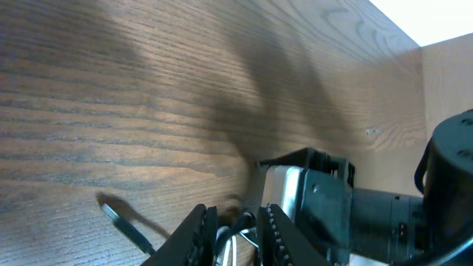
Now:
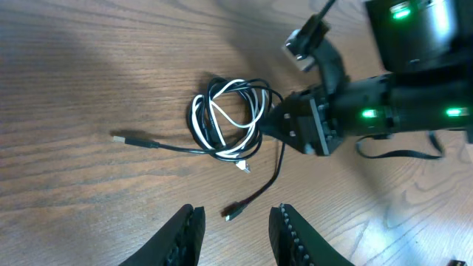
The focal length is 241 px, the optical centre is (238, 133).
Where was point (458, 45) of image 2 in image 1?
moved
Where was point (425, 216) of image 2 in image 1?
hidden
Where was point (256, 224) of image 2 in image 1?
hidden
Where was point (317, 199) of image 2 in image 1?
hidden
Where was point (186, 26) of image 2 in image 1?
[255, 10]
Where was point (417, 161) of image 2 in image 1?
hidden
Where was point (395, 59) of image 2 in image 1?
moved
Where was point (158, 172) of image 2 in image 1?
[197, 167]
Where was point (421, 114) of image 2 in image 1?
moved
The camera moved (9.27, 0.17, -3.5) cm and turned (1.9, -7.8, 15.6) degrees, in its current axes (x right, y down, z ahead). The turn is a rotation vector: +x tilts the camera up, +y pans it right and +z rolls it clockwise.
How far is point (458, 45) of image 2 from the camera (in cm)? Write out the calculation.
Same point in image 1: it moved, so can't triangulate
Estimated depth: about 15.9 cm
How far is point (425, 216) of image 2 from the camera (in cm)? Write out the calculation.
Same point in image 1: hidden, so can't triangulate
Estimated depth: about 54.6 cm
